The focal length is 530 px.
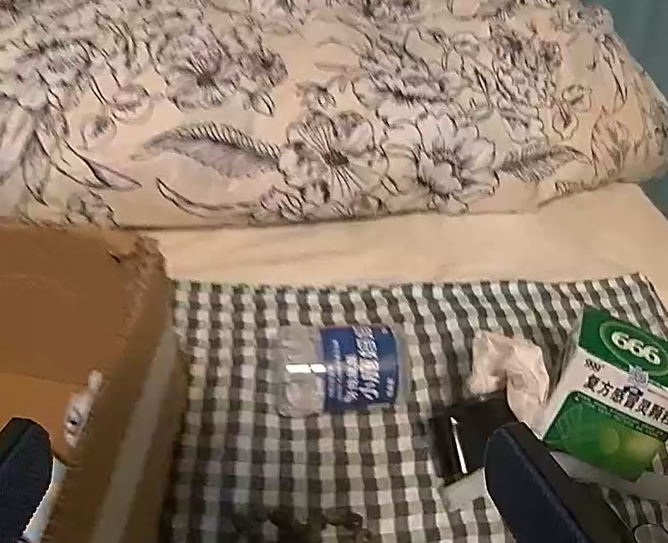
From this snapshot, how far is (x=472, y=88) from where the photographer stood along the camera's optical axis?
0.537 metres

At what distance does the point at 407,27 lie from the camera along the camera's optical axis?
0.592m

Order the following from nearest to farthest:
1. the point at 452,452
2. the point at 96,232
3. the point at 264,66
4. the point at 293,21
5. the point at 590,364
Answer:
1. the point at 96,232
2. the point at 590,364
3. the point at 452,452
4. the point at 264,66
5. the point at 293,21

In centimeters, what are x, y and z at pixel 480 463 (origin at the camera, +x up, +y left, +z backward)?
(-12.6, -10.0, -32.7)

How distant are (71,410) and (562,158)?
551 mm

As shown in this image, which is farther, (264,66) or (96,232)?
(264,66)

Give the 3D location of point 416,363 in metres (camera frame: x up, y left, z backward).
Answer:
(-0.072, -0.066, -0.411)

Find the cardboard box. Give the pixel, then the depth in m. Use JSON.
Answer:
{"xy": [116, 373], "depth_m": 0.203}

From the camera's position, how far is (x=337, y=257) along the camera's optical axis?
19.89 inches

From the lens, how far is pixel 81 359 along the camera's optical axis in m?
0.333

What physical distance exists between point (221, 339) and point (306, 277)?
0.105m

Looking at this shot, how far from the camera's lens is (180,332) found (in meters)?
0.414

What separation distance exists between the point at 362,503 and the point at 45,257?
9.90 inches

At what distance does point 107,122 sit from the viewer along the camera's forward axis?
44.1cm

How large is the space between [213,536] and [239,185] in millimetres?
308

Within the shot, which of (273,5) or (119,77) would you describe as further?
(273,5)

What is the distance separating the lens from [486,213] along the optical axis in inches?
22.62

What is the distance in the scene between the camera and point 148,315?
0.795ft
